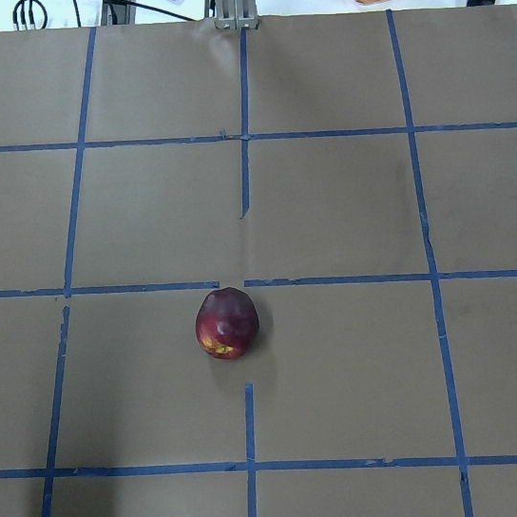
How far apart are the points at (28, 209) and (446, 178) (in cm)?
59.6
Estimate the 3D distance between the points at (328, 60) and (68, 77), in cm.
40.8
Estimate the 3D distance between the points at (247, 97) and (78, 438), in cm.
55.7
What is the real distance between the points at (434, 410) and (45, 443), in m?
0.474
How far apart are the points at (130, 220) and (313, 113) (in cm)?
31.6
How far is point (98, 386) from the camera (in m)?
0.836
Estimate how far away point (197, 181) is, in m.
0.954
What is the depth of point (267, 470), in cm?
77.9
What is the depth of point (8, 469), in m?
0.799
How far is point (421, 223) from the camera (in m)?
0.907
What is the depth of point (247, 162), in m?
0.964
